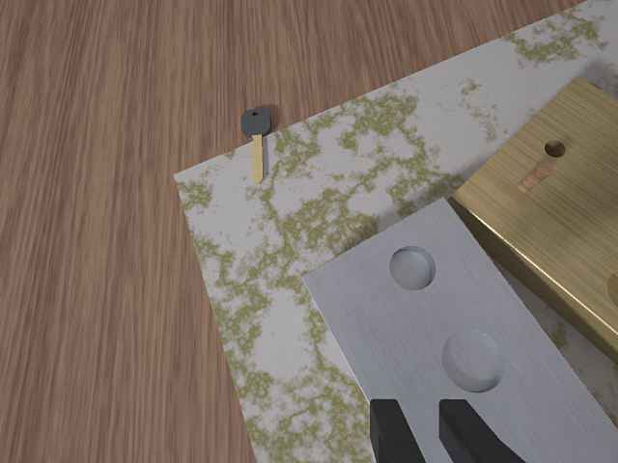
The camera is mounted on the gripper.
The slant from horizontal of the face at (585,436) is 0 deg.
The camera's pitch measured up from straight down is 17 deg.
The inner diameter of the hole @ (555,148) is 9 millimetres.
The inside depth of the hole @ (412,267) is 10 millimetres.
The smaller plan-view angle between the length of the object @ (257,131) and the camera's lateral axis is 86 deg.
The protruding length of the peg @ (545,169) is 18 millimetres.
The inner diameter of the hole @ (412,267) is 20 millimetres.
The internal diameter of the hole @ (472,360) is 24 millimetres.
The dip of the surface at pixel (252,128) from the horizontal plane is 0 deg.
